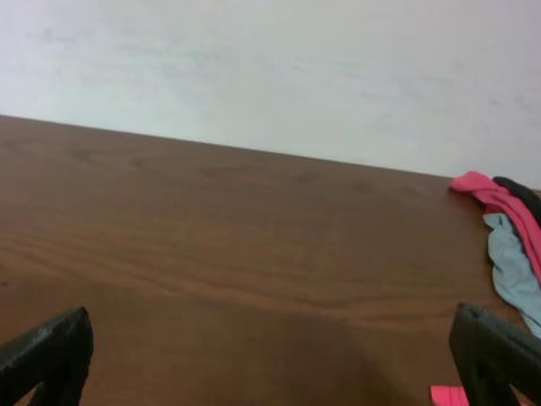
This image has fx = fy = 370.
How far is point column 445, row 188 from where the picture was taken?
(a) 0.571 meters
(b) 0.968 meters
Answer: (a) 0.571 meters
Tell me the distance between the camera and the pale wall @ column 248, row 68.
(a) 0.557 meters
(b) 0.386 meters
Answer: (a) 0.557 meters
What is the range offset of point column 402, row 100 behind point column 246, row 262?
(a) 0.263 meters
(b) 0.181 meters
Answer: (b) 0.181 meters
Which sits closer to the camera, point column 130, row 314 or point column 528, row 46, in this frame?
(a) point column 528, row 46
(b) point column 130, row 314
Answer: (b) point column 130, row 314
